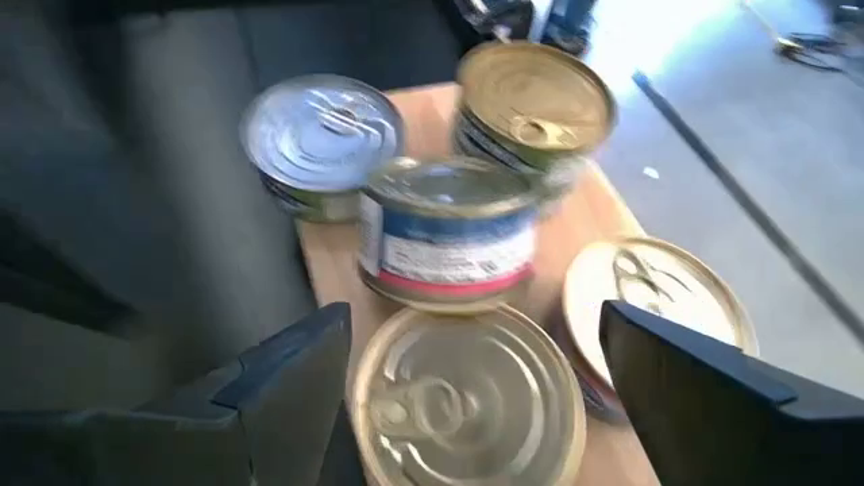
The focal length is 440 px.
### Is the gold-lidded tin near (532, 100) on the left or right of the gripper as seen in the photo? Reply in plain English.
Right, judging by the image.

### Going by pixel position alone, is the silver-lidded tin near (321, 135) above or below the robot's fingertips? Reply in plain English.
In the photo, the silver-lidded tin near (321, 135) is above the robot's fingertips.

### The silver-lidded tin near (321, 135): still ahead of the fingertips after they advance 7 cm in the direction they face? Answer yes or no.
Yes

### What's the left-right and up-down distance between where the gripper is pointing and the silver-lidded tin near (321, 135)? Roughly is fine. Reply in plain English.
Just 8 cm to the left and 3 cm up.

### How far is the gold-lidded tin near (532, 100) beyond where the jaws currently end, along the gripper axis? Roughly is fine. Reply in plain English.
I'd say 15 cm.

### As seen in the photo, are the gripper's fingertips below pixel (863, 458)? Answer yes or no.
No.

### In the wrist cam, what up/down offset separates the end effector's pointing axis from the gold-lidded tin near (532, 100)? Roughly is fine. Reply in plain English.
Nudge it 5 cm up.

